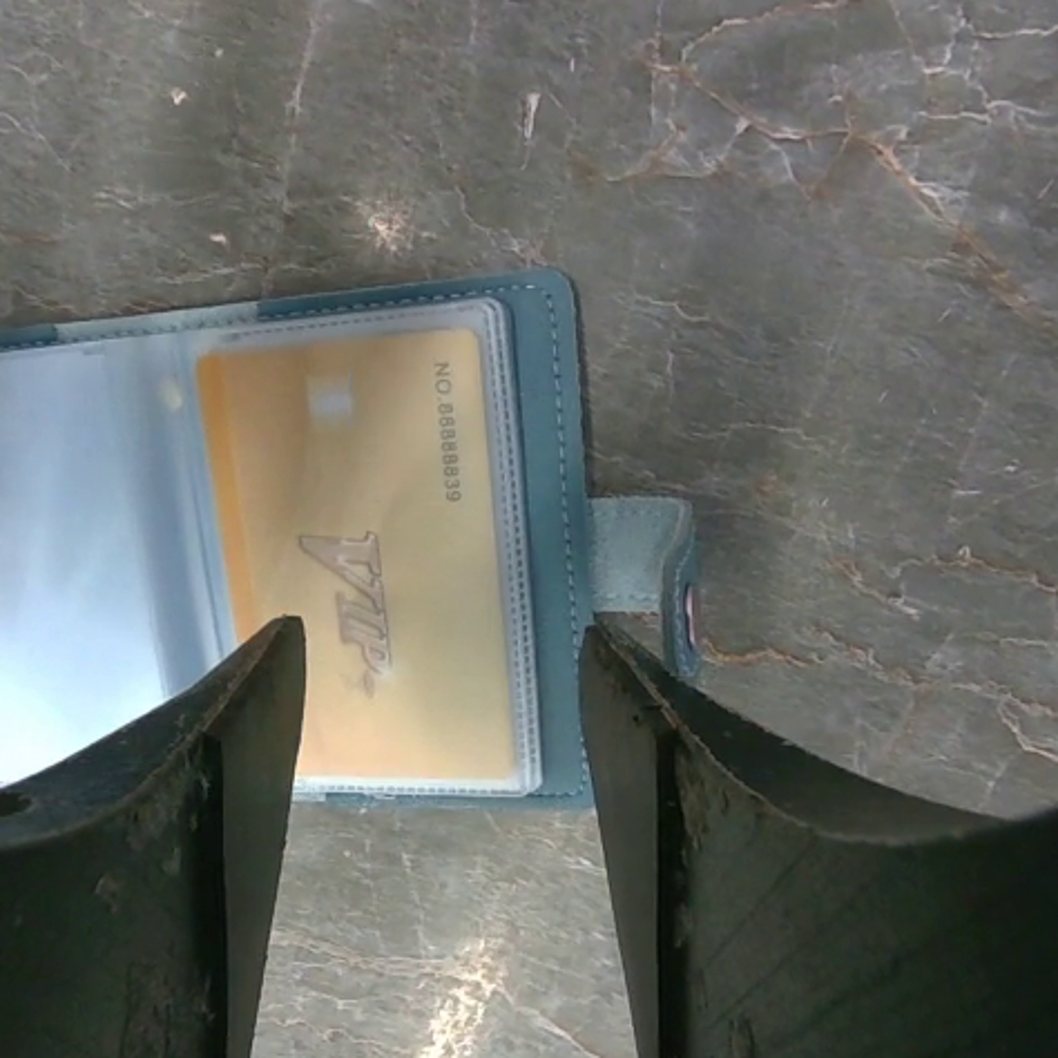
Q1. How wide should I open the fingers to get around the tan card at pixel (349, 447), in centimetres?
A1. My estimate is 5.3cm.

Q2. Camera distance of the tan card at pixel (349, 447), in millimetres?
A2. Estimated at 164mm.

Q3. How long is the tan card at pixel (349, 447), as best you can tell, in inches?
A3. 3.4in end to end.

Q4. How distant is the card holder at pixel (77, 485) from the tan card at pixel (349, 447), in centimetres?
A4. Around 5.7cm, point to point.

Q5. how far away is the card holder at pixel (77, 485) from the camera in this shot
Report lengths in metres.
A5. It's about 0.174m away.

